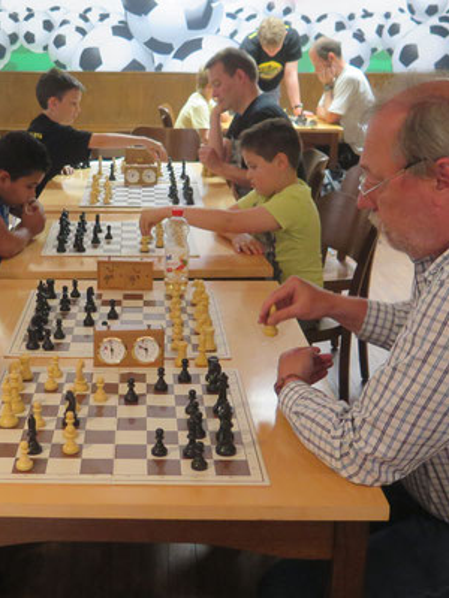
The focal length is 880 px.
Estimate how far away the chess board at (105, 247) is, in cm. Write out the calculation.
Opposite edges: (42, 248), (162, 248)
Physical size ≈ 39.2 cm
Size in the image = 162 - 42 = 120 px
Depth = focal length * physical size / size in the image = 880 * 39.2 / 120 = 287.5 cm
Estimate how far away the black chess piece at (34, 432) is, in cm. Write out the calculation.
Opposite edges: (29, 414), (39, 454)
Physical size ≈ 6.8 cm
Size in the image = sqrt((39 - 29)^2 + (454 - 414)^2) = 41 px
Depth = focal length * physical size / size in the image = 880 * 6.8 / 41 = 146.0 cm
